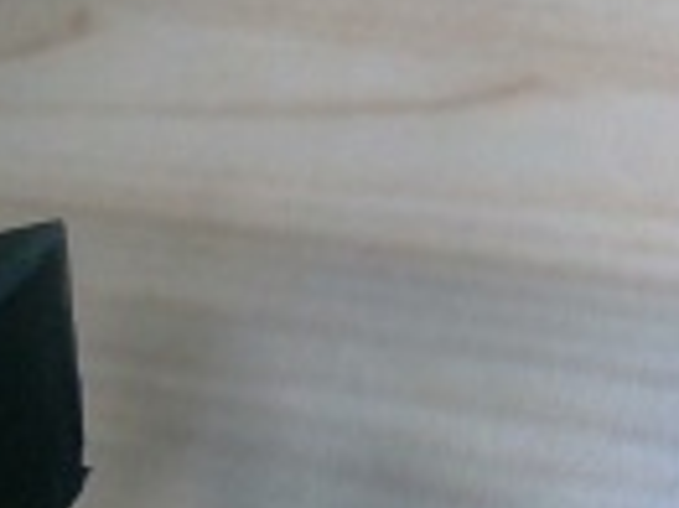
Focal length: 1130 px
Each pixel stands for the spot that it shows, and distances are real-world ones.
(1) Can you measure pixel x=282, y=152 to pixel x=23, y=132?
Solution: 0.04 metres
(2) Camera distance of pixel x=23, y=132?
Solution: 0.16 metres
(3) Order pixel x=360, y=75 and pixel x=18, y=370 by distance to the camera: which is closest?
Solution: pixel x=18, y=370
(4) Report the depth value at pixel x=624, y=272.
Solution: 0.14 metres
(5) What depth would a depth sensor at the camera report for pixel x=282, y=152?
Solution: 0.15 metres
